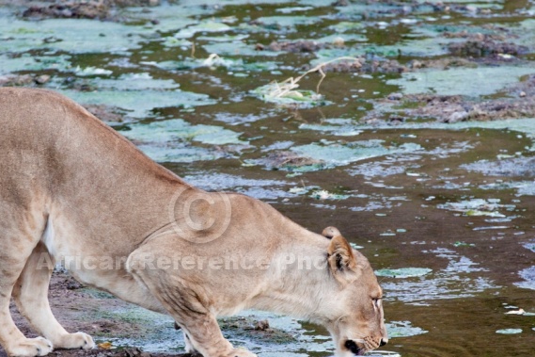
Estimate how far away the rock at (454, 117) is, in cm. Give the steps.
Edges: (442, 120), (470, 114)
Physical size ≈ 34.3 cm
Apparent size = √((470 − 442)² + (120 − 114)²) = 29 px
Focal length ≈ 1980 px
Distance from the camera = focal length × physical size / apparent size = 1980 × 34.3 / 29 = 2341.9 cm
